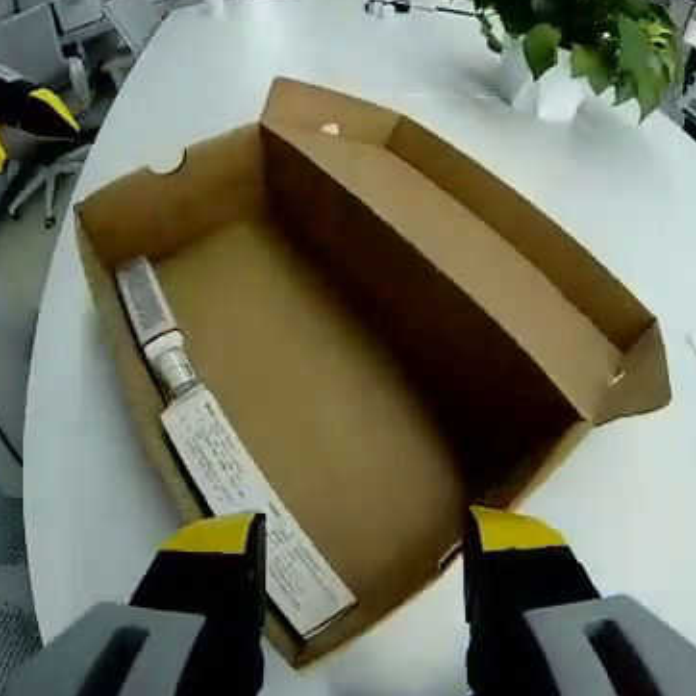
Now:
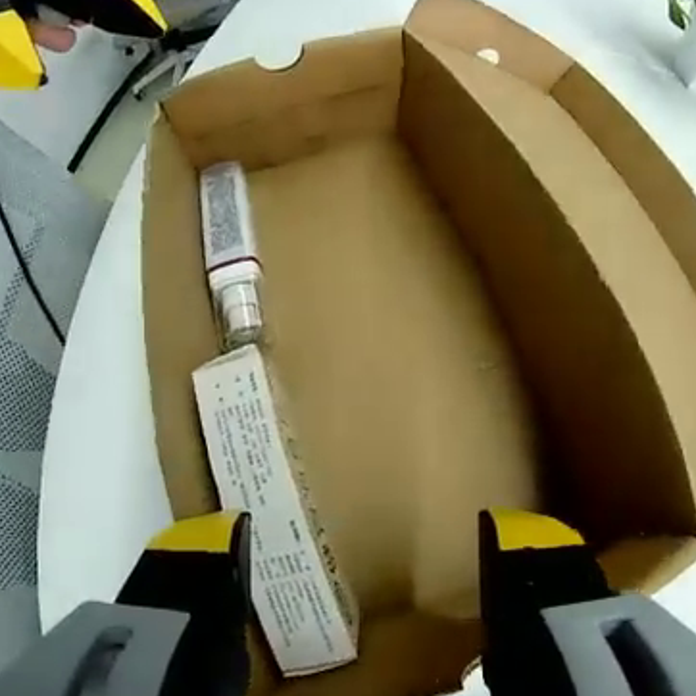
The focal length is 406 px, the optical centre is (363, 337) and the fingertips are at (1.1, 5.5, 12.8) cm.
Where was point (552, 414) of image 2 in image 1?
[444, 395]
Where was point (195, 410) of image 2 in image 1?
[168, 443]
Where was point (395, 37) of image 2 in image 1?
[254, 131]
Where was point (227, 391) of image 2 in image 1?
[191, 420]
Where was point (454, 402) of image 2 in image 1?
[364, 406]
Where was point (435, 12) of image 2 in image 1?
[283, 104]
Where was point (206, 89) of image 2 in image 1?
[113, 197]
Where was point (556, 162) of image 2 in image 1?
[394, 203]
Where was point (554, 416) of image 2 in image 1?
[446, 396]
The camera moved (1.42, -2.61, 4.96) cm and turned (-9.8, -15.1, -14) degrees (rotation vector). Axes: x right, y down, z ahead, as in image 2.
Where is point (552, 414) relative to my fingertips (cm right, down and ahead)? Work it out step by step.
Match in image 1: (444, 395)
Lens distortion: too large to triangulate
Estimated depth ≈ 17.7 cm
Right of the camera ≈ 9.1 cm
Down from the camera ≈ 3.7 cm
Offset = (right, down, depth) - fingertips = (9.1, 3.7, 17.7) - (1.1, 5.5, 12.8) = (8.0, -1.8, 4.9) cm
Between the fingers? no
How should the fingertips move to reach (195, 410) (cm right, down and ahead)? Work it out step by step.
Match in image 1: (168, 443)
Lens distortion: too large to triangulate
Estimated depth ≈ 14.0 cm
Right of the camera ≈ -6.2 cm
Down from the camera ≈ 2.7 cm
Offset = (right, down, depth) - fingertips = (-6.2, 2.7, 14.0) - (1.1, 5.5, 12.8) = (-7.3, -2.8, 1.2) cm
Between the fingers? no
